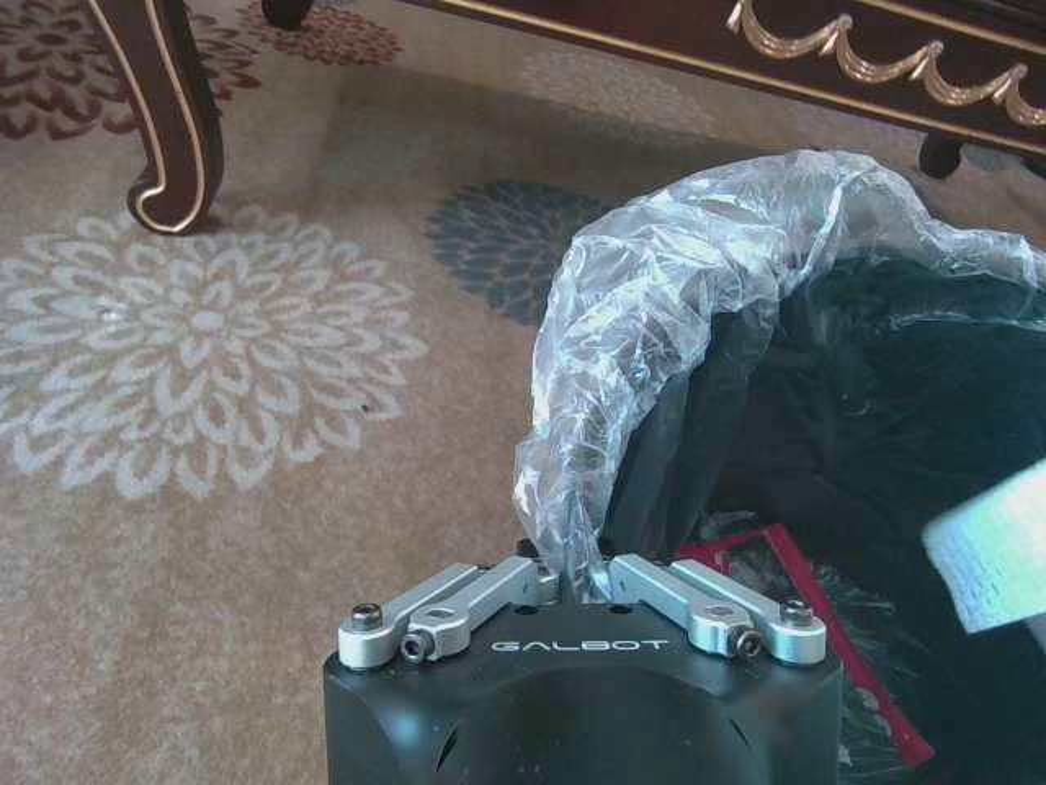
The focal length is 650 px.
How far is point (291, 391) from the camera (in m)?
0.644
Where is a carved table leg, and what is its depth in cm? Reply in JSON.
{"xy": [938, 154], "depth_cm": 155.9}
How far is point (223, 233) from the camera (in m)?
0.780
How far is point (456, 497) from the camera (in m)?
0.608
